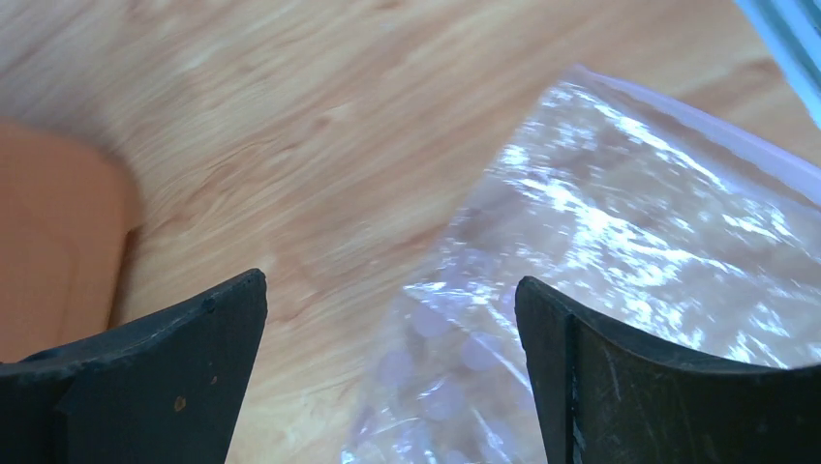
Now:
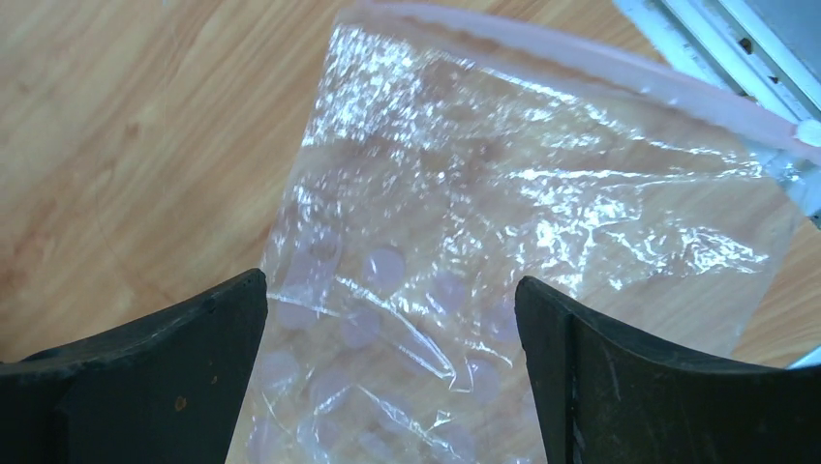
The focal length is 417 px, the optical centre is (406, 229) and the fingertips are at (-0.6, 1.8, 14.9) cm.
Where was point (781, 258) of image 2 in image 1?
out of view
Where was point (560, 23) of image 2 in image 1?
[752, 125]
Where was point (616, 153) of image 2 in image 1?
[776, 256]
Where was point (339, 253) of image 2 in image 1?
[488, 276]
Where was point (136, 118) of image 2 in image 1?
[330, 112]
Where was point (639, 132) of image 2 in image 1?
[803, 244]
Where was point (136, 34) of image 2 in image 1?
[353, 45]
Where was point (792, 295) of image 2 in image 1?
out of view
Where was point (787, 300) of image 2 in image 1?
out of view
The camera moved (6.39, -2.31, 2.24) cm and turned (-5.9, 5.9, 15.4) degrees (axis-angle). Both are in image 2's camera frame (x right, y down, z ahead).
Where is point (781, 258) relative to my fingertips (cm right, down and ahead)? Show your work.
In image 1: out of view, so can't triangulate
Estimated depth ~ 22.7 cm
Right of the camera ~ 20.7 cm
Down from the camera ~ 1.6 cm
From the fingertips = (right, down, depth) - fingertips = (20.7, 1.6, 22.7) - (-0.6, 1.8, 14.9) = (21.3, -0.2, 7.8) cm
Is that point where the fingertips would close? no
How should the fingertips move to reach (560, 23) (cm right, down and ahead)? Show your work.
In image 1: (752, 125)
Lens distortion: small
With the camera's turn undone = (752, 125) rotated by (5.9, -5.9, -15.4) degrees = (654, 7)
Parallax in x = 654 - 560 = 94 px
Pixels from centre = 654 - 406 = 248 px
Depth = (focal length * move right - pixels from centre * move ahead) / parallax = (417 * 6.39 - 248 * 2.24) / 94 = (2664.63 - 555.52) / 94 = 2109.11 / 94 = 22.4 cm
Right of the camera ~ 8.3 cm
Down from the camera ~ -11.3 cm
From the fingertips = (right, down, depth) - fingertips = (8.3, -11.3, 22.4) - (-0.6, 1.8, 14.9) = (8.9, -13.1, 7.5) cm
Is that point where the fingertips would close? no
